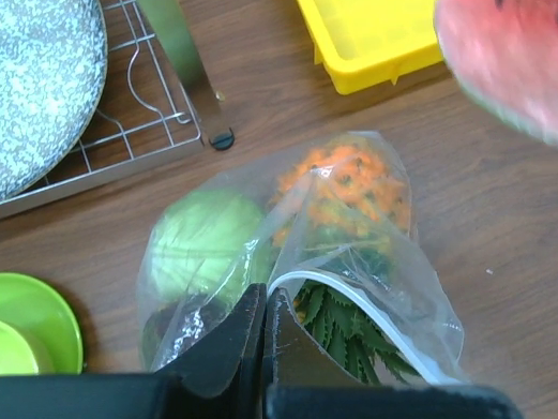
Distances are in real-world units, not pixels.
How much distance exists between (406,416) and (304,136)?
0.367 m

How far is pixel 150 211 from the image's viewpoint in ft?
1.249

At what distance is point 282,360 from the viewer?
81 millimetres

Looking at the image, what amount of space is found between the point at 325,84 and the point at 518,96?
9.88 inches

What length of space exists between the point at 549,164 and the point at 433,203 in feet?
0.365

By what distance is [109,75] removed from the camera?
1.349ft

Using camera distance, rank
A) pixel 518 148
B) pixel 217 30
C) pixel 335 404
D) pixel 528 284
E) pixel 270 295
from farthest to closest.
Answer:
1. pixel 217 30
2. pixel 518 148
3. pixel 528 284
4. pixel 270 295
5. pixel 335 404

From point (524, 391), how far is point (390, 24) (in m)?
0.349

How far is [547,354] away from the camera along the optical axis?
1.057ft

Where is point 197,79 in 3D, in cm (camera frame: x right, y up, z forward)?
(-5.6, 9.0, 29.5)

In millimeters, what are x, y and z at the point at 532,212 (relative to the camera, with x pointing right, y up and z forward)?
(220, -3, 352)

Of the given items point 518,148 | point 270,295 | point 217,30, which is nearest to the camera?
point 270,295

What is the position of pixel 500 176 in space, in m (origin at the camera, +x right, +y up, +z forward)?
(0.196, 0.029, 0.363)

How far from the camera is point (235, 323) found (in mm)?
104

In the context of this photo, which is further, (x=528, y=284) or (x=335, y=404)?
(x=528, y=284)

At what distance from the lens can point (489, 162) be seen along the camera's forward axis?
1.205ft

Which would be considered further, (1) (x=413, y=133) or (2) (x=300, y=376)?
(1) (x=413, y=133)

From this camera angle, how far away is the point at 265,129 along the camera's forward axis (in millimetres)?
393

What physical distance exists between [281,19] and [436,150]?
7.91 inches

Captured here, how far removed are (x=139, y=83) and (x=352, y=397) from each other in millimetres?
425

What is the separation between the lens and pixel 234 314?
0.364 feet

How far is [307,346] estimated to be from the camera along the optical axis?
0.089 meters

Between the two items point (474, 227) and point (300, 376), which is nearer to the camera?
point (300, 376)
